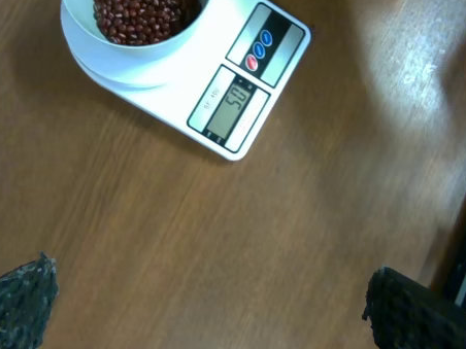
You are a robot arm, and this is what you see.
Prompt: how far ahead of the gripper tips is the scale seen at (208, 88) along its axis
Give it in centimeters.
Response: about 24.1cm

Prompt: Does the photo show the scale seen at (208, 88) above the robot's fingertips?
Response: yes

